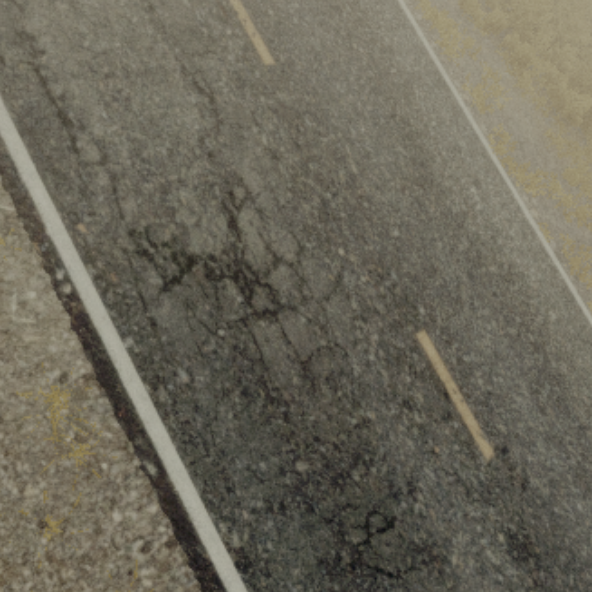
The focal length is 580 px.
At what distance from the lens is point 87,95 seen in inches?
253

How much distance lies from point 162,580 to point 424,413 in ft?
11.8

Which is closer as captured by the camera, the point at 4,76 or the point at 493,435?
the point at 4,76

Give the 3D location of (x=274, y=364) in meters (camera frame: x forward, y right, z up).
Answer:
(6.30, -0.26, -0.77)

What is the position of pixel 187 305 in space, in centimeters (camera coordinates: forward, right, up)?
(607, -117, -11)

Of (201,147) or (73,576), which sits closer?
(73,576)

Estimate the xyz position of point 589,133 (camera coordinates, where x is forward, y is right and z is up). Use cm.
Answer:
(1231, 577, 319)

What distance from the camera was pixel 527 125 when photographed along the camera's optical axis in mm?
11286

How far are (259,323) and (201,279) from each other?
80 cm

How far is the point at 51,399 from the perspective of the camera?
5211 millimetres

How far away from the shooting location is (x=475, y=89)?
1059 cm

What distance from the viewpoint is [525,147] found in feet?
36.0

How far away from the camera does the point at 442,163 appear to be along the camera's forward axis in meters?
9.16

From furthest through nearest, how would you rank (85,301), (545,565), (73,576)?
(545,565) → (85,301) → (73,576)

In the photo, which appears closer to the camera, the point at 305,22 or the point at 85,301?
the point at 85,301

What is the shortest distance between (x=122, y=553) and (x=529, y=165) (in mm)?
9076

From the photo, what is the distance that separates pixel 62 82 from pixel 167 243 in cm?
214

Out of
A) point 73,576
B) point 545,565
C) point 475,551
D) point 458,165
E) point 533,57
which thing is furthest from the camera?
point 533,57

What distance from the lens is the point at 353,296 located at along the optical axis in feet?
23.6

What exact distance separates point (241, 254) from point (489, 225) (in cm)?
442

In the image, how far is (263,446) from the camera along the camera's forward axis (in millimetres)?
5891

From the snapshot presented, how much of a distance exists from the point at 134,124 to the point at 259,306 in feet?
8.28

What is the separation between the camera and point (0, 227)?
18.3 ft
